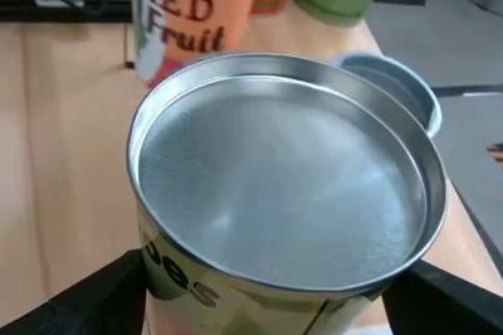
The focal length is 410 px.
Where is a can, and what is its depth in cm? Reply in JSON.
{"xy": [193, 11], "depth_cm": 20.2}
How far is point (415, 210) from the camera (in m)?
0.087
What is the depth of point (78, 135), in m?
0.400
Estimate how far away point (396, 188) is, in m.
0.090
